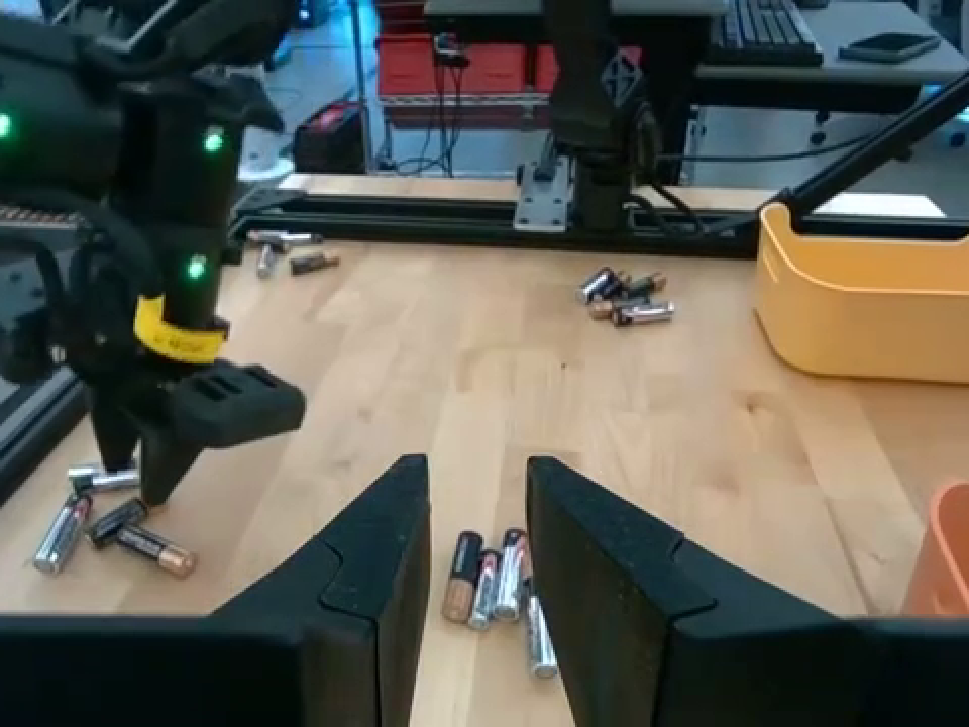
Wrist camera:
If I pad the canvas so the silvery cylindrical battery located at (67, 526) ends up centred, which side needs the extra padding, right or left?
left
Which way should the silvery cylindrical battery located at (67, 526) slide to reach the farther side edge of the photo, left or right?
right
